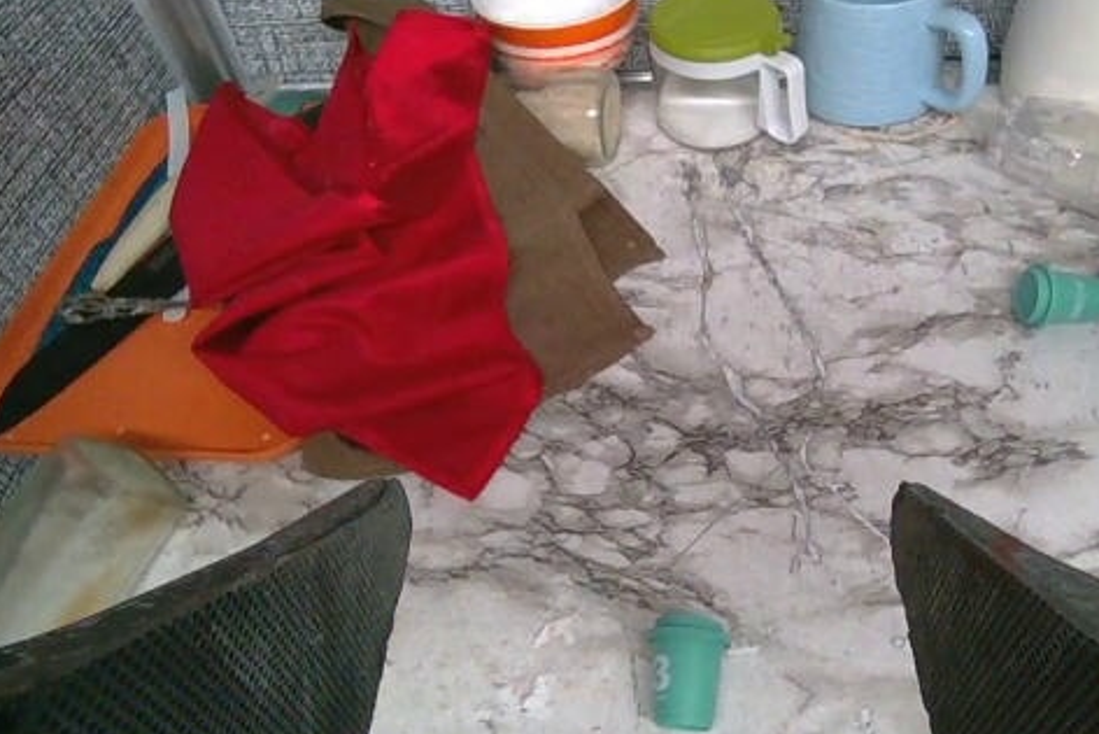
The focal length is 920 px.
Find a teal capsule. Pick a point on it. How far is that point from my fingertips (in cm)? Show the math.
Where the fingertips would meet: pixel (617, 500), depth ≈ 15.0 cm
Teal capsule: pixel (688, 667), depth ≈ 37.4 cm
Ahead = object depth - fingertip depth = 37.4 - 15.0 = 22.4 cm
Right of the fingertips ≈ 1.9 cm
Down from the fingertips ≈ 9.6 cm
Distance = sqrt(ahead^2 + right^2 + down^2) = sqrt(22.4^2 + 1.9^2 + 9.6^2) = 24.4 cm
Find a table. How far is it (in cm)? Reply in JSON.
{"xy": [646, 620], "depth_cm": 41.8}
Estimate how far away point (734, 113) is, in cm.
60.4
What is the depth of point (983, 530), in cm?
11.6
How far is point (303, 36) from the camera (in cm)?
71.2
